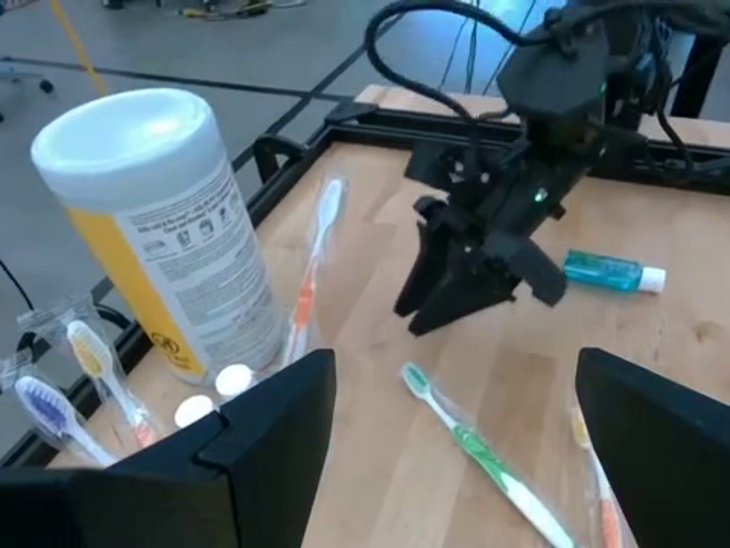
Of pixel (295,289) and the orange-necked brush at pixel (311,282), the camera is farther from pixel (295,289).
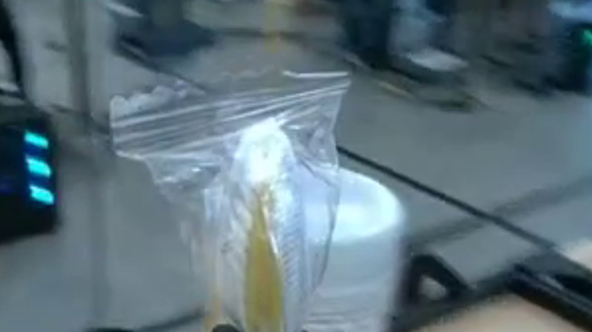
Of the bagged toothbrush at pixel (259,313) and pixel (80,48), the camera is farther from pixel (80,48).
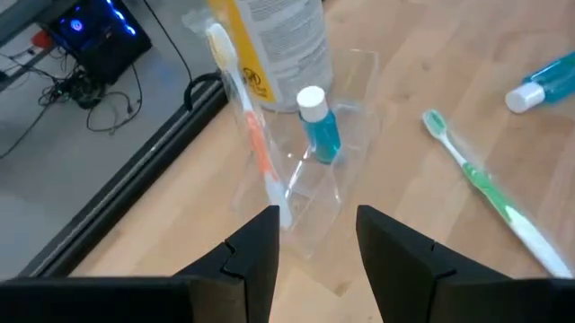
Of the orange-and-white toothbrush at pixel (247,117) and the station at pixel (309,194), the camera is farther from the station.
